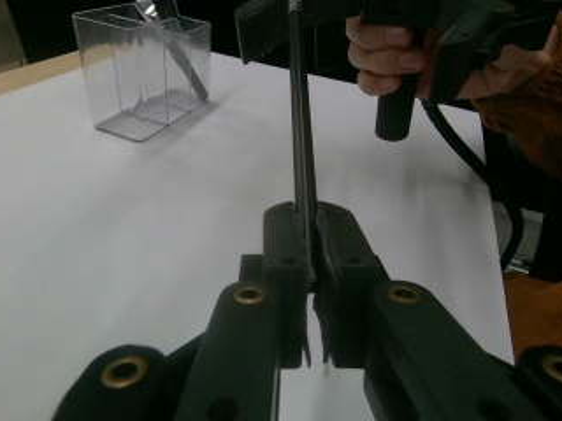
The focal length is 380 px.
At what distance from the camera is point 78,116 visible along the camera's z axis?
0.376m

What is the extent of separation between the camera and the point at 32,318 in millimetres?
197

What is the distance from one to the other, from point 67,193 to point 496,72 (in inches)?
12.29

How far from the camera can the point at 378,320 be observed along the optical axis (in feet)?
0.225

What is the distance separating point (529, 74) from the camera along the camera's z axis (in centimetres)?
27.1

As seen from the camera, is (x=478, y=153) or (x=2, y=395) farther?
(x=478, y=153)

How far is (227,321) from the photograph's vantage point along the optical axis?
64mm

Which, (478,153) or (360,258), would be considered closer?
(360,258)

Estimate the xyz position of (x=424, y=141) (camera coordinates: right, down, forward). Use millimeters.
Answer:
(161, -78, 434)

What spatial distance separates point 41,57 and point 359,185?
50.30 inches

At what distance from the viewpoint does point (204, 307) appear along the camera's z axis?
21.9 centimetres

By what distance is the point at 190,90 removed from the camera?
394 mm

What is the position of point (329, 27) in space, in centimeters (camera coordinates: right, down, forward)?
(2.7, -10.3, 21.5)

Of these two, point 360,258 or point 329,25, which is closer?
point 360,258

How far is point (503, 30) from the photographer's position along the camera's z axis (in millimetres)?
155

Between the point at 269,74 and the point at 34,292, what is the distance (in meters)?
0.426

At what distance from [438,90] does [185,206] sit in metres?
0.201

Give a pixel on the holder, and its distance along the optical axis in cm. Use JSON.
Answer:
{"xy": [146, 74], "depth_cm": 32.3}
